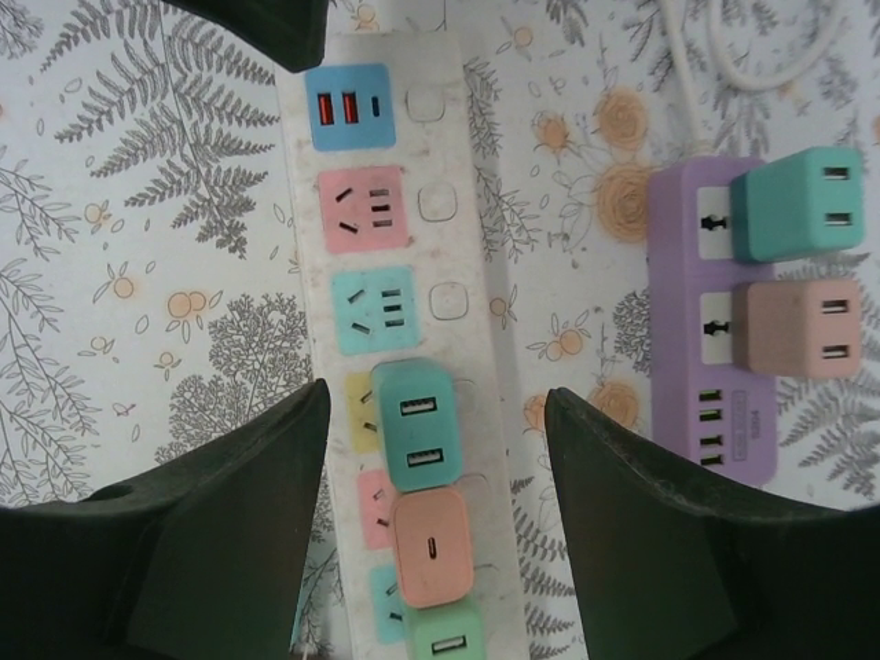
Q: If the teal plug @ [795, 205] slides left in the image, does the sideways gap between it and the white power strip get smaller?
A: Yes.
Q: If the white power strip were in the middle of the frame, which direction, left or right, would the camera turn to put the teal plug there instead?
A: Right.
